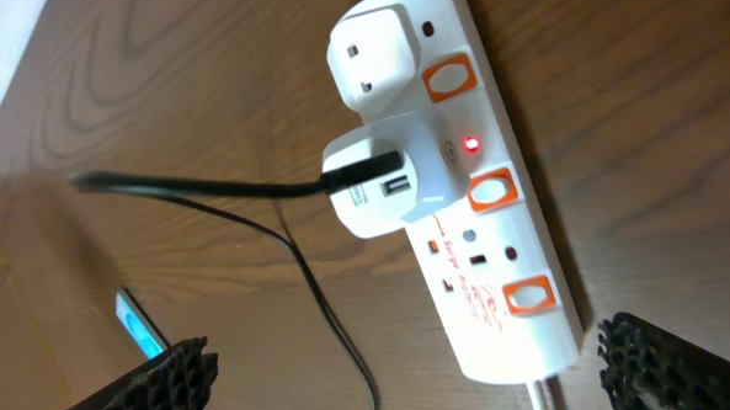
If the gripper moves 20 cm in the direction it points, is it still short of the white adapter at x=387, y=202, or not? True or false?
False
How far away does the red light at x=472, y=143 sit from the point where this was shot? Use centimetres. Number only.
18.4
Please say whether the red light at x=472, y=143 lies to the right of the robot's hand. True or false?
True
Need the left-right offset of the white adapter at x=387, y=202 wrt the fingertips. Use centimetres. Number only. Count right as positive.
-0.2
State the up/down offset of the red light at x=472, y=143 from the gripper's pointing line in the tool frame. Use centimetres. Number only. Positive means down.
-2.3
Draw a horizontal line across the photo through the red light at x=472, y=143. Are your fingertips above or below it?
Below
